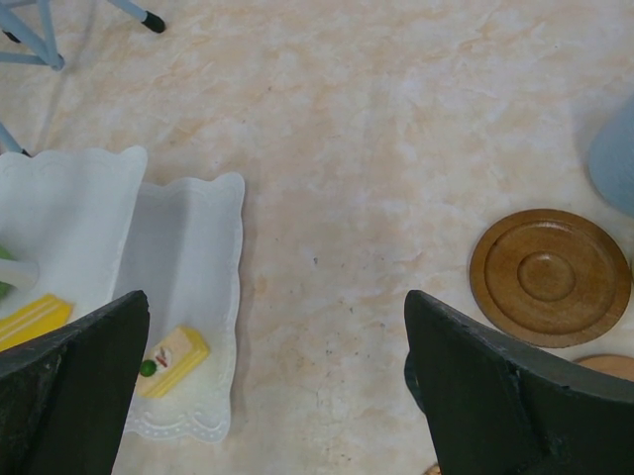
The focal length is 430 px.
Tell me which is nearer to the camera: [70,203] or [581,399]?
[581,399]

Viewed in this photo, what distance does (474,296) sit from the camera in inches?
14.01

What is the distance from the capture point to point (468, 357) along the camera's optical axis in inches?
4.00

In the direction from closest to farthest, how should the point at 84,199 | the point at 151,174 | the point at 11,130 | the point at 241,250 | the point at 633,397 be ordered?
the point at 633,397 < the point at 84,199 < the point at 241,250 < the point at 151,174 < the point at 11,130

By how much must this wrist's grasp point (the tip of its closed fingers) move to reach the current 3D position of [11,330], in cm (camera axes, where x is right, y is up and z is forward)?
(-18.5, -3.9, 11.4)

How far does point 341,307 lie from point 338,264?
3.9 centimetres

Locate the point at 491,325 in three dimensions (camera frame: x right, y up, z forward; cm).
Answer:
(13.9, -7.0, 35.1)

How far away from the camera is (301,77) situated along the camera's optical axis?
1.530 feet

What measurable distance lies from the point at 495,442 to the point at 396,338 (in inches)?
10.91

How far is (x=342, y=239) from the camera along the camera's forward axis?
39.9 centimetres

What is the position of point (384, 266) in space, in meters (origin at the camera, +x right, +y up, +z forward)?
(0.059, -0.026, 0.382)

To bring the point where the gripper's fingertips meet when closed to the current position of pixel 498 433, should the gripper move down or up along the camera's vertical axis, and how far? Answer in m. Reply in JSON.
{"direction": "down", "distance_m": 0.018}

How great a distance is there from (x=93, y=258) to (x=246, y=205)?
0.176 m

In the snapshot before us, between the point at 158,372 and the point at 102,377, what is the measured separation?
272 millimetres

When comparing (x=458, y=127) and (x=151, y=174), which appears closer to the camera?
(x=458, y=127)

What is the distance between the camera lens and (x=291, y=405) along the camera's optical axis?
362 mm

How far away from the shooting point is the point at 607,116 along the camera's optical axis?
38.2 cm

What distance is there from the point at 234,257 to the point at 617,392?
0.356 metres

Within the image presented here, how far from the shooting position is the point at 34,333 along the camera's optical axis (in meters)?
0.268

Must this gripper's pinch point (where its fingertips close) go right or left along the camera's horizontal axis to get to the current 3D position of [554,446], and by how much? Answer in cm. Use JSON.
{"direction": "right", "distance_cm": 5.2}

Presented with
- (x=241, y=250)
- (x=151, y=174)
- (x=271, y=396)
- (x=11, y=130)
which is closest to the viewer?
(x=271, y=396)

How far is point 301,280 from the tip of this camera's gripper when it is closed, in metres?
0.247

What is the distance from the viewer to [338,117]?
0.441m

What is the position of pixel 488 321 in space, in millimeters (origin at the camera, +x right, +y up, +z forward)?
(137, -67, 351)

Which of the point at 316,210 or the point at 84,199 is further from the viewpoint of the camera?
the point at 316,210

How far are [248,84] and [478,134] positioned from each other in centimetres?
25.2

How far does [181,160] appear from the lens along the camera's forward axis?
46.8cm
